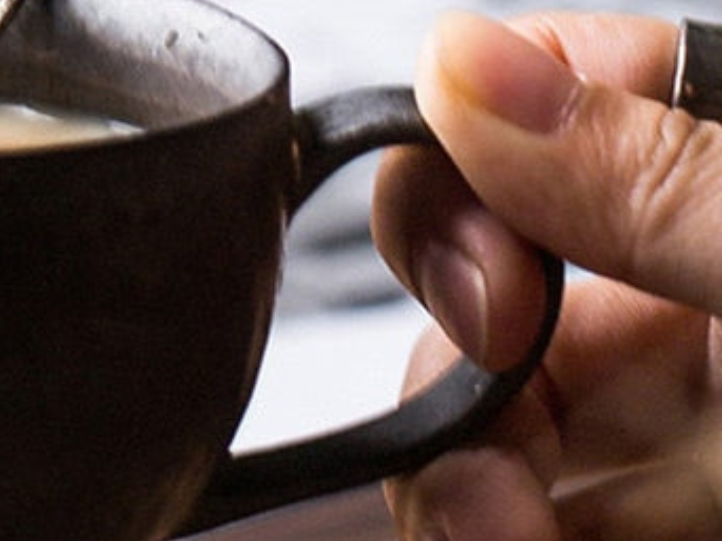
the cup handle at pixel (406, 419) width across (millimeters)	33
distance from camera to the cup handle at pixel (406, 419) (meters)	0.47
